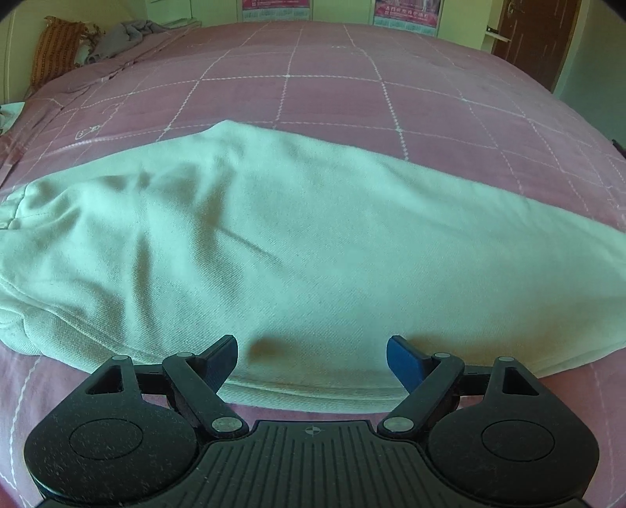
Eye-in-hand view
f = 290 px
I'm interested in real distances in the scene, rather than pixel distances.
[request] Between pixel (x=245, y=149) and pixel (x=247, y=249), how far is it?
[reply] 12 cm.
[request] Between pixel (x=515, y=179) and pixel (x=445, y=335), how far is it?
[reply] 26 cm.
[request] Between pixel (x=489, y=319) and pixel (x=506, y=213), how far is it?
[reply] 13 cm.
[request] Pixel (x=489, y=319) vs pixel (x=242, y=131), which is nearer the lens?
[reply] Pixel (x=489, y=319).
[request] How far away from the viewer does pixel (x=515, y=179) sit?
[reply] 29 cm.
[request] How far away does pixel (x=247, y=249) sit from the point where this was shot?
[reply] 20 cm.
[request] Give me the depth of pixel (x=506, y=213).
[reply] 24 cm.
[request] What distance separates pixel (x=245, y=149) from the camera?
[reply] 26 cm.
